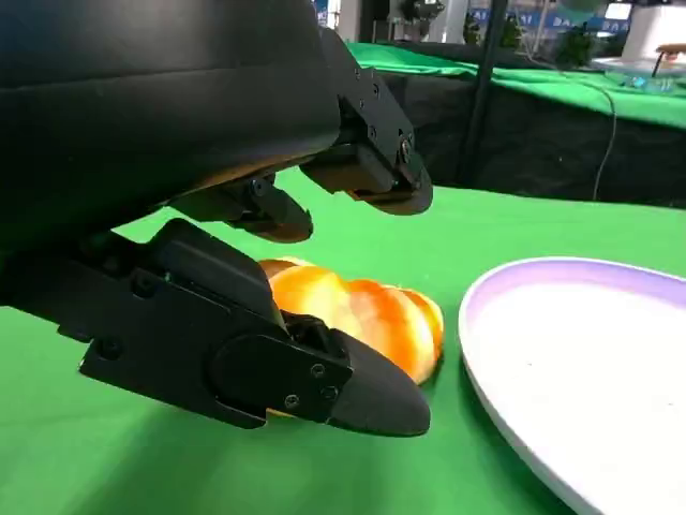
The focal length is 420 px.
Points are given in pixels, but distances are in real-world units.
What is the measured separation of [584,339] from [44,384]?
10.17 inches

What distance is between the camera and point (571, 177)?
2.466 ft

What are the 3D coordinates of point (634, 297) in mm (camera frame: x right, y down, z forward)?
(173, 24, 253)

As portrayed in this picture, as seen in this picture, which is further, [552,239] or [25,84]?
[552,239]

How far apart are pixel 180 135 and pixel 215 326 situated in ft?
0.125

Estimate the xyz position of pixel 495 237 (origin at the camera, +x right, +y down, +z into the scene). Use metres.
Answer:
(0.122, -0.018, 0.351)

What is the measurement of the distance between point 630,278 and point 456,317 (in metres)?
0.114

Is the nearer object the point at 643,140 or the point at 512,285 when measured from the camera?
the point at 512,285

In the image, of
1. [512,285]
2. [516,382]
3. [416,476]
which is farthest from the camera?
[512,285]

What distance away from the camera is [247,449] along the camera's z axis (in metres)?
0.155

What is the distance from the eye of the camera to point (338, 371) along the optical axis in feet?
0.298

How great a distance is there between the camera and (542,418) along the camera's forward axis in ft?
0.570

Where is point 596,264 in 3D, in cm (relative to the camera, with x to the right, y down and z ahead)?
(15.3, 0.3, 25.9)

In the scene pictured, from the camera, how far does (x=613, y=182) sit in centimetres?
74.0

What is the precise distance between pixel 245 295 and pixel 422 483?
0.104 metres

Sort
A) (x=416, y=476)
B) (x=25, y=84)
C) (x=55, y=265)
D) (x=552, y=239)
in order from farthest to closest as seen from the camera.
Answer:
1. (x=552, y=239)
2. (x=416, y=476)
3. (x=55, y=265)
4. (x=25, y=84)

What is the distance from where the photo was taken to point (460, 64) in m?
0.764

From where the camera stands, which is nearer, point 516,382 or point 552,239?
point 516,382

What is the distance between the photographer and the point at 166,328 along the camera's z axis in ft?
0.261

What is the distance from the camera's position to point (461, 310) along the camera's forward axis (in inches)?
7.75

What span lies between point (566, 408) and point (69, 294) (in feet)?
0.616

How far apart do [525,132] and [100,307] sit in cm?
78.6

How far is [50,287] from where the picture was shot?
2.83 inches
